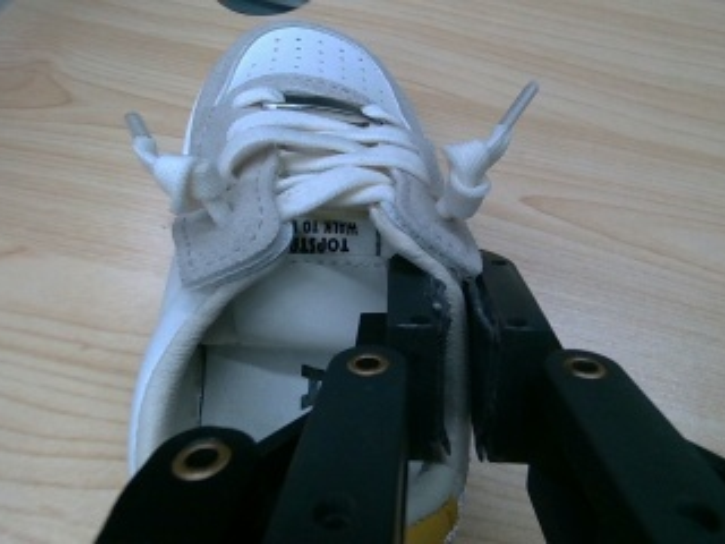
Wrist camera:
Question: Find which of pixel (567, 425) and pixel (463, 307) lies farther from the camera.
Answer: pixel (463, 307)

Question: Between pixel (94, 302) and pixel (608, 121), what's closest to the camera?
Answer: pixel (94, 302)

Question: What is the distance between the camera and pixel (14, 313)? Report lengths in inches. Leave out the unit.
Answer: 6

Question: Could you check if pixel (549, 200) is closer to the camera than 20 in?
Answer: yes

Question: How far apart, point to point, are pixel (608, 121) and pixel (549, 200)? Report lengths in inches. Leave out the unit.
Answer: 2

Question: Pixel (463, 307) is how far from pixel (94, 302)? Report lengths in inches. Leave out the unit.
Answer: 5

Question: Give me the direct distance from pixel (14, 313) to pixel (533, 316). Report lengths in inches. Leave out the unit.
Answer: 6

